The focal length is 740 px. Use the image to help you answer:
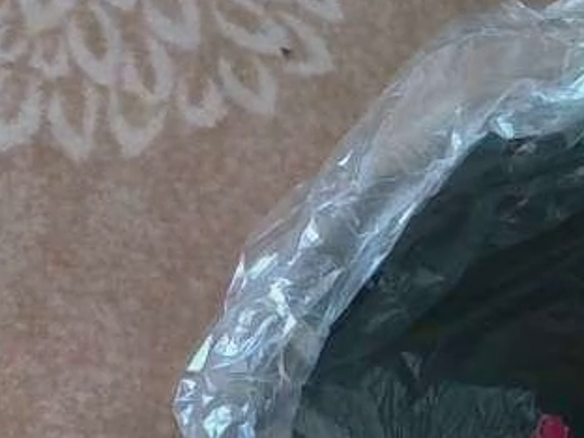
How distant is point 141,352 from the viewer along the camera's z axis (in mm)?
457

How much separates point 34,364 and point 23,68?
20.4 centimetres

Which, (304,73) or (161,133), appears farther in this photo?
(304,73)

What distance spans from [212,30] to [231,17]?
0.062ft

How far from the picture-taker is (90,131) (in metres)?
0.50

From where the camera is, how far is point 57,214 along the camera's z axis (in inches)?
18.51

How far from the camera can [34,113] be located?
0.49 meters

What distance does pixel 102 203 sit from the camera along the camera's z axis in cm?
48.2

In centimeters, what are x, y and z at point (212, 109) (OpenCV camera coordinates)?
(-5.7, -7.6, 53.1)

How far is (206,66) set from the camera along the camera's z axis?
54.1 centimetres

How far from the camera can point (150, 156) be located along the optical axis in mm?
504

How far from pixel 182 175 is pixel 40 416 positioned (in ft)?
0.61

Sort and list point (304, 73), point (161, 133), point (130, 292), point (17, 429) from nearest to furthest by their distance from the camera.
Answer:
point (17, 429)
point (130, 292)
point (161, 133)
point (304, 73)

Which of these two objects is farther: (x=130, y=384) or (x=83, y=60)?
(x=83, y=60)

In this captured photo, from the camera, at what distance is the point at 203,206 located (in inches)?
19.84

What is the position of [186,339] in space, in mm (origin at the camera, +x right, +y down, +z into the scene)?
(-68, 78, 469)

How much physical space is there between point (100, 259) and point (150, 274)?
3.4cm
